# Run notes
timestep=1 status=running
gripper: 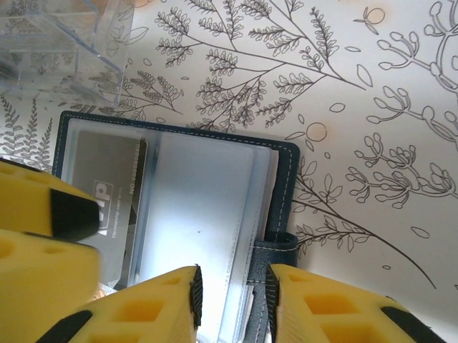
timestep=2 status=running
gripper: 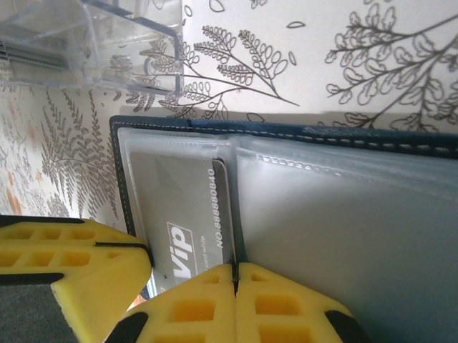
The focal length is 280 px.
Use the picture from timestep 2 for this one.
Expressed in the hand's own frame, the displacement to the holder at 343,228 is two centimetres to the right, three centimetres up and two centimetres back.
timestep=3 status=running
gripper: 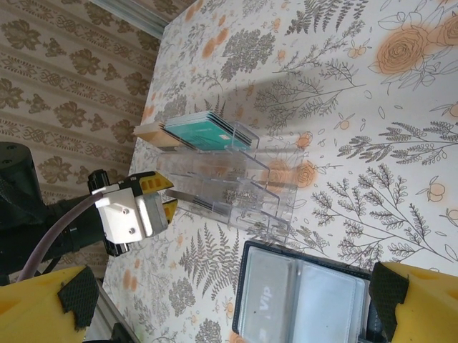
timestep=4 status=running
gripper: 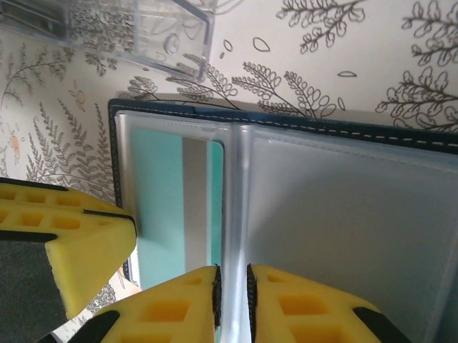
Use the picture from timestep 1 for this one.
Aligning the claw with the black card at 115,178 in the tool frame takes seven centimetres to the left and zero centimetres up.
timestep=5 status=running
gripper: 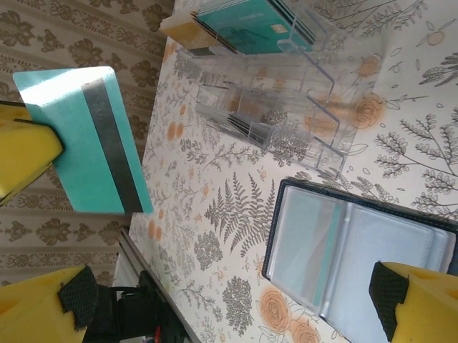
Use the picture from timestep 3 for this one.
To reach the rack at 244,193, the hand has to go right.
